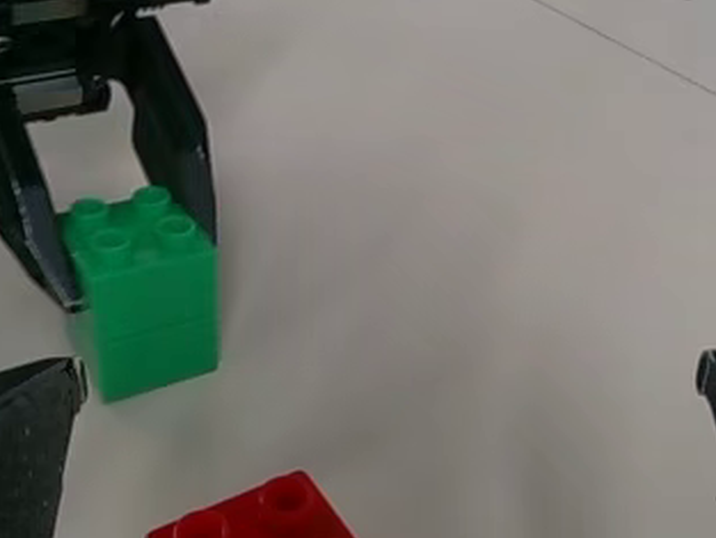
Operator: Between the spot at (200, 216) and the spot at (172, 307), what's the distance? [cm] Don't use digits.
Robot: three centimetres
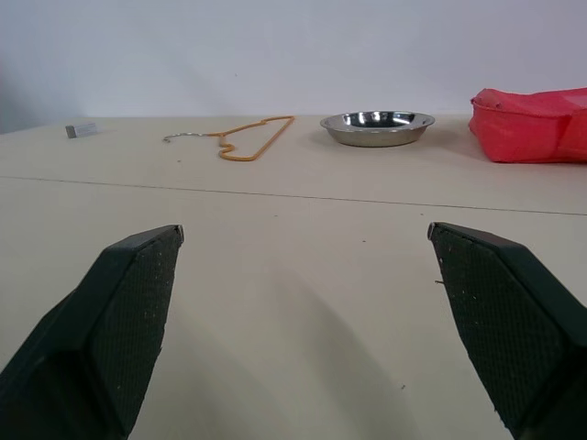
Operator: Between the spot at (356, 344) and the spot at (581, 139), what's the distance? [cm] Don't use digits.
Robot: thirty-three centimetres
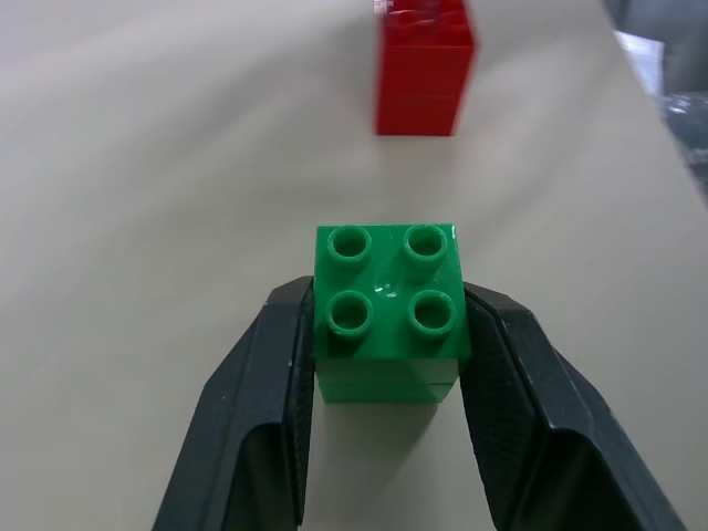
Operator: Between the spot at (337, 298) and the spot at (444, 253), what's the distance? [cm] Don't use digits.
Robot: two centimetres
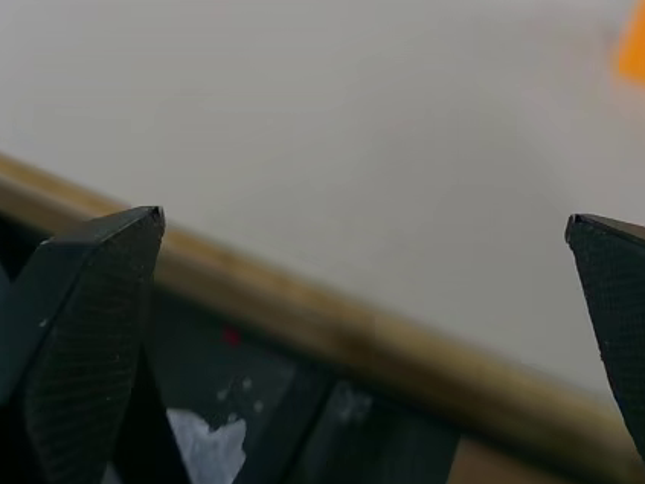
Operator: Between the spot at (592, 312) and the spot at (264, 271), what's the distance? [cm] Don't use digits.
Robot: eight centimetres
